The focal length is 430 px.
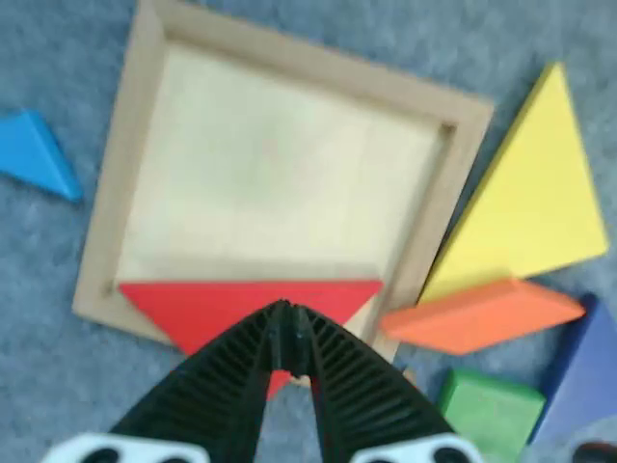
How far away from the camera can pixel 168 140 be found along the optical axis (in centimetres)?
15.7

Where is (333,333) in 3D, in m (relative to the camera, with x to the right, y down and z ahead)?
(0.003, 0.026, 0.111)

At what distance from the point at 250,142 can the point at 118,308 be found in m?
0.080

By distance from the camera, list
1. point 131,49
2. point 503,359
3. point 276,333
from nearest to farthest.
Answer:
point 276,333 < point 131,49 < point 503,359

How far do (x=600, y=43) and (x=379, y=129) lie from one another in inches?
3.15

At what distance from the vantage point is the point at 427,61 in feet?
0.496

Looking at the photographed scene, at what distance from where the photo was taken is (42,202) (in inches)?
6.50

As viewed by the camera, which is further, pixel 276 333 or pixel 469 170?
pixel 469 170

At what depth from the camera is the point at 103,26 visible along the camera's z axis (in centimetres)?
15.4

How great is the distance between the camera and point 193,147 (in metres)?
0.157

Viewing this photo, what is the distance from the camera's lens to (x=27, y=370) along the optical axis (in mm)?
179

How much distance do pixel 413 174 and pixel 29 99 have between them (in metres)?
0.142

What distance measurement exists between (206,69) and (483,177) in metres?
0.104

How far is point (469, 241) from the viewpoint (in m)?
0.153

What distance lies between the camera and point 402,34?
150 millimetres

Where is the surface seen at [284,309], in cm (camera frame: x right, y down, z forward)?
(-1.0, 2.1, 11.8)

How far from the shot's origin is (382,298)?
0.163 meters

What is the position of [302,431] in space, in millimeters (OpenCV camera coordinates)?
(-7, 82, 180)

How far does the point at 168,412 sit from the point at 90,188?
0.111m

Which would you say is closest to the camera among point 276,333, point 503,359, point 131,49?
point 276,333

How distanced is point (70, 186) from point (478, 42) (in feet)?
0.500

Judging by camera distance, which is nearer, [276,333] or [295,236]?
[276,333]

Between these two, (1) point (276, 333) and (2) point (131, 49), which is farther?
(2) point (131, 49)
